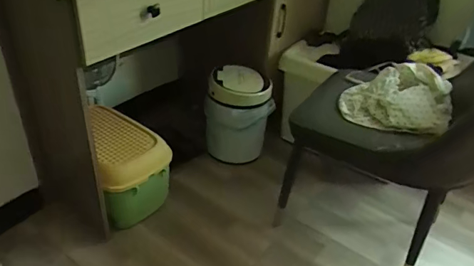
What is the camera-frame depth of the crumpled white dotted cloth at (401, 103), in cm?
110.0
